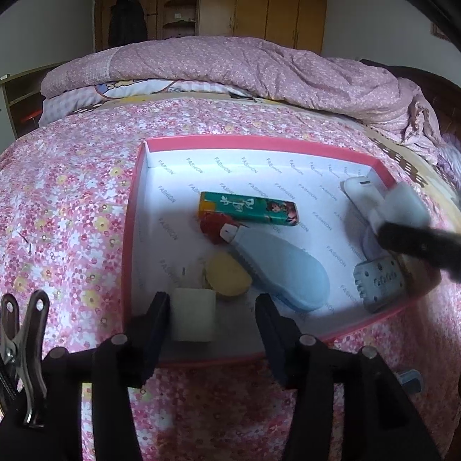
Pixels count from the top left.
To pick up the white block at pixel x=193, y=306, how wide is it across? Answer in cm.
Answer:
2.3cm, roughly.
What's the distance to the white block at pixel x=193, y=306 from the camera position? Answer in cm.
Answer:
It's about 10.9cm away.
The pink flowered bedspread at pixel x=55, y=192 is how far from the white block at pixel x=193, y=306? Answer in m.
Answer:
The distance is about 0.186m.
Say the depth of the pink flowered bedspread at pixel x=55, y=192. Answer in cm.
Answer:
It's 17.8cm away.
